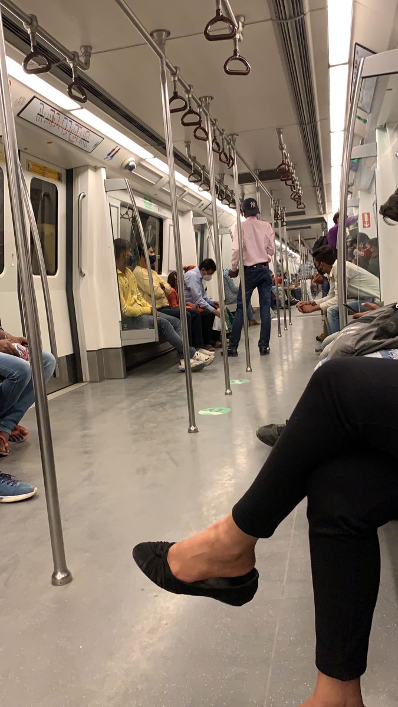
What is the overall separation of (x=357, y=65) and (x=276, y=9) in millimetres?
1340

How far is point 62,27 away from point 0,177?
52.5 inches

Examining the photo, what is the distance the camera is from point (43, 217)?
5.13 metres

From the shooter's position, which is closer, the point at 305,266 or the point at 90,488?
the point at 90,488

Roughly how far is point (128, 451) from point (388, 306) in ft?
5.38

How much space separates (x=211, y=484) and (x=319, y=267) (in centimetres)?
394

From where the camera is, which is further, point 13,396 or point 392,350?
point 13,396

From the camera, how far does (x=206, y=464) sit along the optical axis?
2.58 m

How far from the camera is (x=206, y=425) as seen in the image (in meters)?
3.34

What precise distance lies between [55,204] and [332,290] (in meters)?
2.97

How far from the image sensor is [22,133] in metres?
4.19

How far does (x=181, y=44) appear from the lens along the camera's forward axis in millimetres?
3732

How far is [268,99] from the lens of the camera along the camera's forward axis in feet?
16.1

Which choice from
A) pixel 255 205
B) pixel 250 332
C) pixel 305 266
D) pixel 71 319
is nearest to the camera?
pixel 71 319

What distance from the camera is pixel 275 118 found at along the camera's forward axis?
5.48 m

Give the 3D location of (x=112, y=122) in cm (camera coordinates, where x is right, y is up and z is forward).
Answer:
(-83, 224, 504)

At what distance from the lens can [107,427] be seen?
11.5 ft

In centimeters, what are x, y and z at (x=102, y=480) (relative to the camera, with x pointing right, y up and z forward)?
(-46, -60, 248)

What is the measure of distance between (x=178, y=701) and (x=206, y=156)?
276 inches

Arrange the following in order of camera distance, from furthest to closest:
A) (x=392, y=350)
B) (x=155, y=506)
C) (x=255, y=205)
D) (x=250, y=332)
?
(x=250, y=332) → (x=255, y=205) → (x=155, y=506) → (x=392, y=350)

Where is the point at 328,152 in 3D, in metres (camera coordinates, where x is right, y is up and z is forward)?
(1.76, 2.74, 7.08)

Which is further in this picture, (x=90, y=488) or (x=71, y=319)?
(x=71, y=319)

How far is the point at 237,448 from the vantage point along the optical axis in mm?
2807
